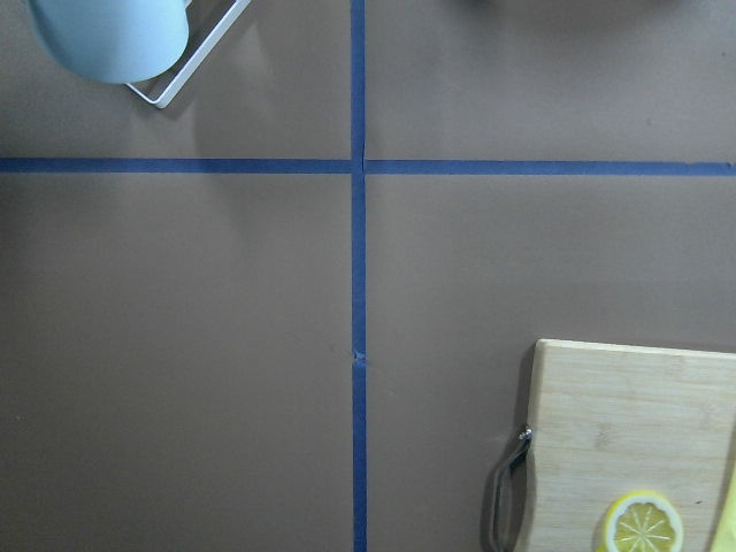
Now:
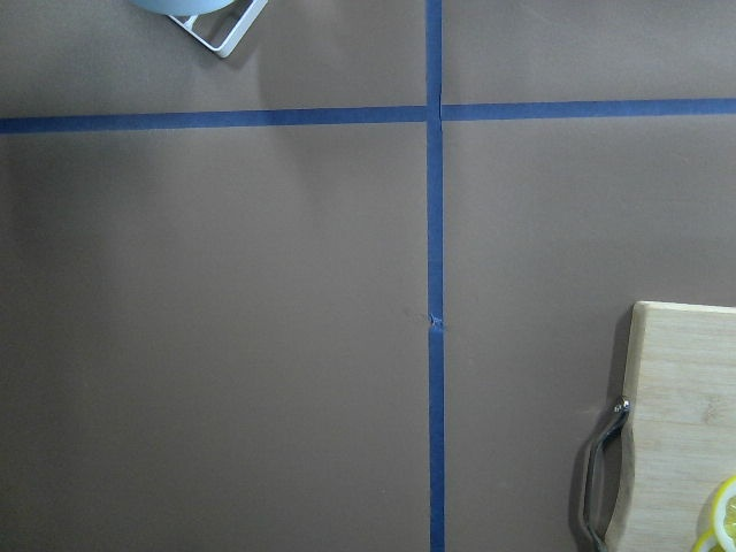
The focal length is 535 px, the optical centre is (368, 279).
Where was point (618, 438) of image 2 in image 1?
[523, 463]
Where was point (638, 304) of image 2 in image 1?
[539, 342]
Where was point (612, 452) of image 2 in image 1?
[519, 476]
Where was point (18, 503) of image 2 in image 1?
out of view
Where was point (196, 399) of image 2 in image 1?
[128, 432]
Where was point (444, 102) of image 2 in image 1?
[367, 157]
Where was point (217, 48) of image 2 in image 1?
[155, 101]
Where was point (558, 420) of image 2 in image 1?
[470, 447]
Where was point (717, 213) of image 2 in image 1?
[607, 261]
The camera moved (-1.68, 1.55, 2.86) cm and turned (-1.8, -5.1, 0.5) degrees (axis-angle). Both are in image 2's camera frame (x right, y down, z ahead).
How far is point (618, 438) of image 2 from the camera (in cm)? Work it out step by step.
Same point in image 1: (523, 463)
Lens distortion: small
With the camera's turn undone = (523, 463) rotated by (1.8, 5.1, -0.5) degrees = (576, 448)
Shift in x = 576 − 618 = -42 px
Pixels from centre = 576 − 368 = 208 px
Depth = (focal length × move right − pixels from centre × move ahead) / shift = (535 × (-1.68) − 208 × 2.86) / (-42) = (-898.8 − 594.88) / (-42) = -1493.68 / (-42) = 35.6 cm
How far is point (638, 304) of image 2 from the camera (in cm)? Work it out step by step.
Same point in image 1: (539, 342)
Lens distortion: small
With the camera's turn undone = (539, 342) rotated by (1.8, 5.1, -0.5) degrees = (593, 325)
Shift in x = 593 − 638 = -45 px
Pixels from centre = 593 − 368 = 225 px
Depth = (focal length × move right − pixels from centre × move ahead) / shift = (535 × (-1.68) − 225 × 2.86) / (-45) = (-898.8 − 643.5) / (-45) = -1542.3 / (-45) = 34.3 cm
